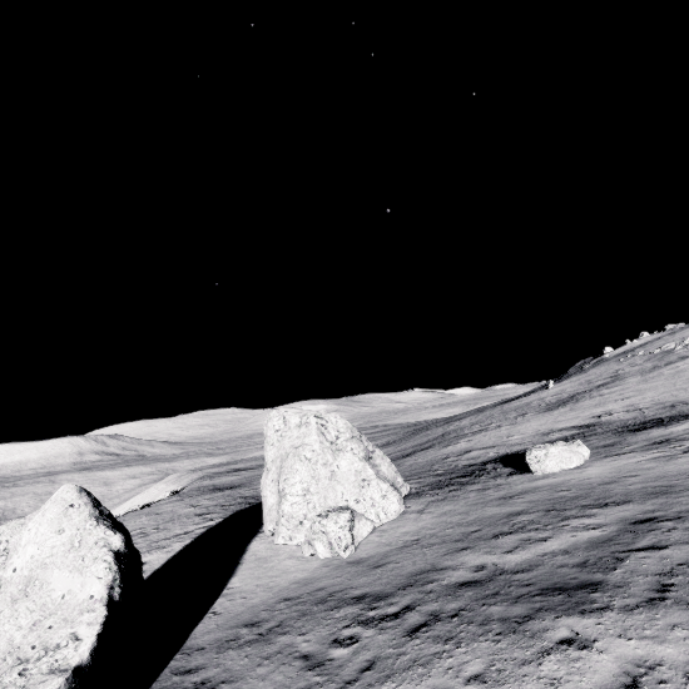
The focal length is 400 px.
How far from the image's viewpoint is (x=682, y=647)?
602 cm

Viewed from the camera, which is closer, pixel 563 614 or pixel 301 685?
pixel 563 614

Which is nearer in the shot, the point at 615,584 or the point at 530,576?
the point at 615,584

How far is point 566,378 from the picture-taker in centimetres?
6351

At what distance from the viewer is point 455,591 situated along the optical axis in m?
9.73

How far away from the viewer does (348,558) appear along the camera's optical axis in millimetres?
14861

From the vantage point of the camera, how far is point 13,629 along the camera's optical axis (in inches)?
353

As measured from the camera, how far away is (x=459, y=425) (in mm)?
48964

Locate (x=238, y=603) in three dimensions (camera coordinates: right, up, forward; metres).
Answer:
(-3.79, -9.31, 13.70)

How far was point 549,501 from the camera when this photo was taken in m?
14.1

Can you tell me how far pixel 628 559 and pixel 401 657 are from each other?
5.46 metres

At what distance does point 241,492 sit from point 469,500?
29.8m

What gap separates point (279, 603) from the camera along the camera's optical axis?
1265 cm

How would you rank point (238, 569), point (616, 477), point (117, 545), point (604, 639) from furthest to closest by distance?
point (238, 569) → point (616, 477) → point (117, 545) → point (604, 639)

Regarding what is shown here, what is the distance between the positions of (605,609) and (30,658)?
39.2 feet

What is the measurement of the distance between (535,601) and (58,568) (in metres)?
11.8

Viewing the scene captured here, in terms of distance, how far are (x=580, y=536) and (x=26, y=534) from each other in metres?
15.3

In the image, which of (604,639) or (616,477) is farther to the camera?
(616,477)

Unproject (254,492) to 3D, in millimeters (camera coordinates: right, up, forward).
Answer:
(-8863, -14882, 38365)

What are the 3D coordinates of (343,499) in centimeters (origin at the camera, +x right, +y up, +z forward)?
(-6, -664, 1656)

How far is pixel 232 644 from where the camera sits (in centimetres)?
1083

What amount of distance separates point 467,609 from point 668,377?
38.7 m

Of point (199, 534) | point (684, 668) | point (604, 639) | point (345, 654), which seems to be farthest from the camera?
point (199, 534)
